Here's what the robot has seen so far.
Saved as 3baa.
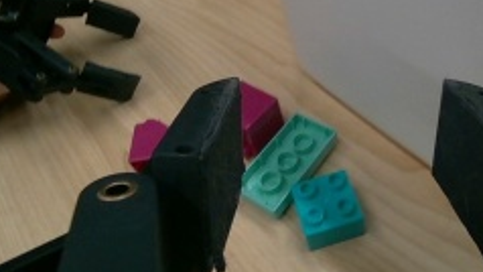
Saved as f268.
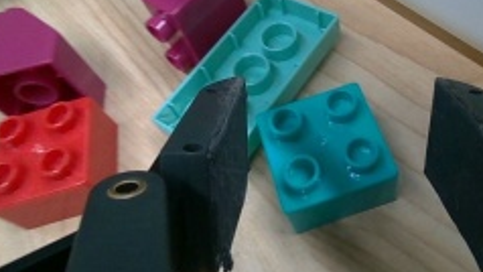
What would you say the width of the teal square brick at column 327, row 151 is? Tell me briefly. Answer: Looks like 32 mm.
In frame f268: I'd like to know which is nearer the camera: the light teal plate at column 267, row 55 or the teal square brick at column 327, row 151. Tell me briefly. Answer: The teal square brick, it seems.
